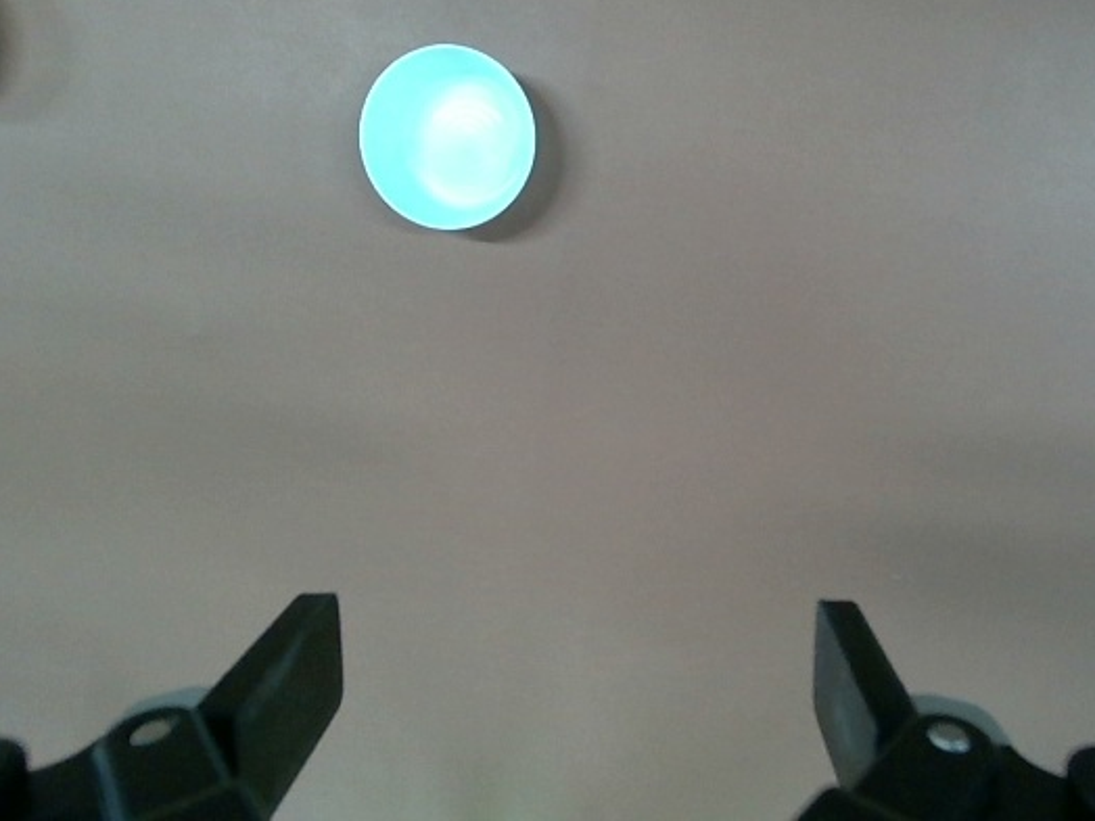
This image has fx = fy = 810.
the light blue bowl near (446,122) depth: 57.0 centimetres.
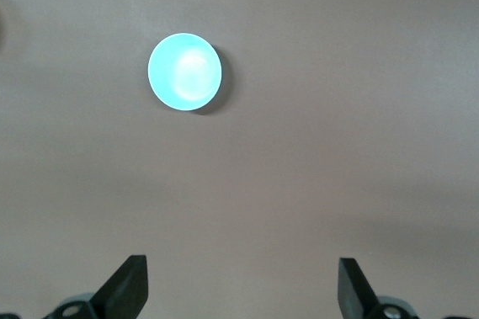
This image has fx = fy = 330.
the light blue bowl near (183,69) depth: 55.3 centimetres.
